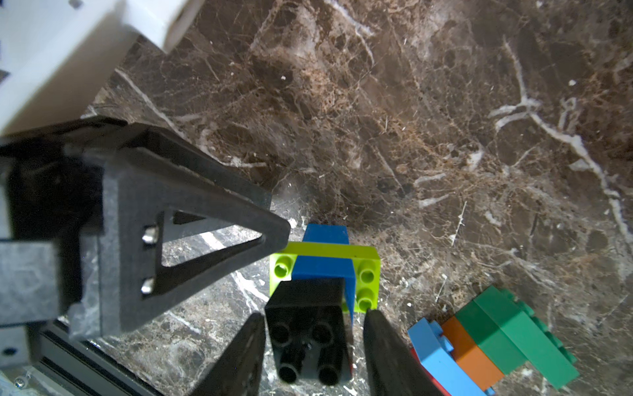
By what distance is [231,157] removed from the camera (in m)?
0.18

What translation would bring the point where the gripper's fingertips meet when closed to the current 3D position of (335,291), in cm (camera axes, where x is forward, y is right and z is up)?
(0.2, 0.8, 1.2)

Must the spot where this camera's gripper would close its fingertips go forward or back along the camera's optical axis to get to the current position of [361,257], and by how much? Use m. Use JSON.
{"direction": "forward", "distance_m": 0.032}

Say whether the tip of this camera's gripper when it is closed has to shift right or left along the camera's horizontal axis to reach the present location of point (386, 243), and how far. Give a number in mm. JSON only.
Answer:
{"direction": "right", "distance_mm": 58}

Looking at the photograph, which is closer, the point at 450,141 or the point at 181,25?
the point at 181,25

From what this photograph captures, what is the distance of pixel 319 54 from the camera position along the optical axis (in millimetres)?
162

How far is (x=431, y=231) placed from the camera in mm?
179

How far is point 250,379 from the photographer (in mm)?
78

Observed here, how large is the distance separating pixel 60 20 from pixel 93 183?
0.05 metres

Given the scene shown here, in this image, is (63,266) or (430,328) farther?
(430,328)

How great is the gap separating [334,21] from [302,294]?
0.17m

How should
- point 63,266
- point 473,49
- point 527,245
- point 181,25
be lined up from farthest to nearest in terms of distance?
1. point 527,245
2. point 473,49
3. point 181,25
4. point 63,266

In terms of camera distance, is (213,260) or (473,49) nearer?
(213,260)

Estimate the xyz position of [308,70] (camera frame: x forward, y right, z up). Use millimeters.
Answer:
(164, -5, 87)

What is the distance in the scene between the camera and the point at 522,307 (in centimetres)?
15.6

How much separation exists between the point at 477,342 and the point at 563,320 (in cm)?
9.3

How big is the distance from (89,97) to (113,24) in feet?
0.14

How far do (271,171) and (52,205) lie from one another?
0.390 ft

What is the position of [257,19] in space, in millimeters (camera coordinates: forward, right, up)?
(161, -42, 120)

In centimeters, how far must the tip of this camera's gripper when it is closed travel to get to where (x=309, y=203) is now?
9.7

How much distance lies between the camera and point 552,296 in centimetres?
18.2

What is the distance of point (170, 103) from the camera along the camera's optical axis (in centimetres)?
17.4

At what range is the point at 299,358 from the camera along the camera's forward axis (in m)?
0.09

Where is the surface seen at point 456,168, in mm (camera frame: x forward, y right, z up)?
(169, 108, 20)

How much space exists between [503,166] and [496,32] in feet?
0.29

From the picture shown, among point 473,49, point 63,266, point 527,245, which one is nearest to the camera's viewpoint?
point 63,266

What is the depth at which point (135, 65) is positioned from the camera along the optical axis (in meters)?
0.17
